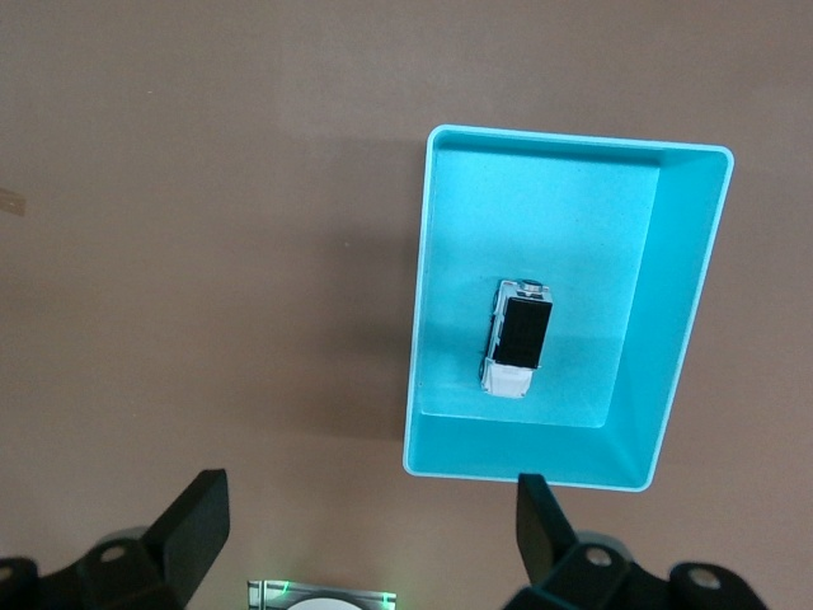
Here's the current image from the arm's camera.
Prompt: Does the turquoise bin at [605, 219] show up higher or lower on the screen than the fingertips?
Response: higher

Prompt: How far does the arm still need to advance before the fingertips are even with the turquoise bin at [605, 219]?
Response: 34.6 cm

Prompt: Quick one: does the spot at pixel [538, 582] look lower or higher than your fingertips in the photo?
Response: lower

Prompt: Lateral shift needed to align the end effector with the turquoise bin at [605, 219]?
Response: right: 21.2 cm

